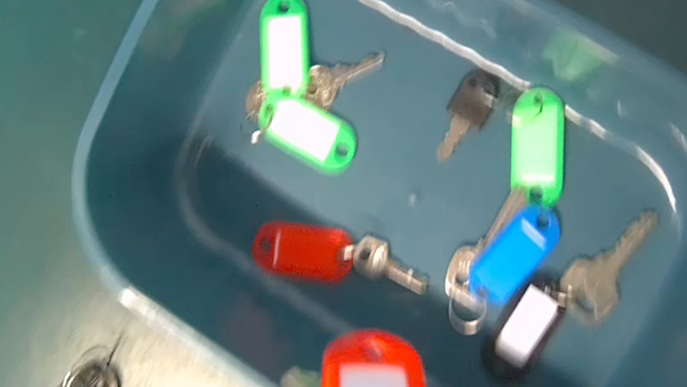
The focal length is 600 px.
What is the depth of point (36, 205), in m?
0.309
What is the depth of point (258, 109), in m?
0.289
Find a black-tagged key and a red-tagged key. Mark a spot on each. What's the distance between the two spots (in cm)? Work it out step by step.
Black-tagged key: at (473, 104), depth ≈ 27.5 cm
Red-tagged key: at (307, 253), depth ≈ 28.1 cm
Offset in the image plane ≈ 10.0 cm
Depth offset = 28.1 - 27.5 = 0.6 cm
Straight-line distance = √(offset in the image plane² + depth offset²) = √(10.0² + 0.6²) = 10.0 cm
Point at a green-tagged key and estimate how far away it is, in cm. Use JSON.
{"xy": [538, 116], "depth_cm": 26.5}
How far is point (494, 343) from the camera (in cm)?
27.1
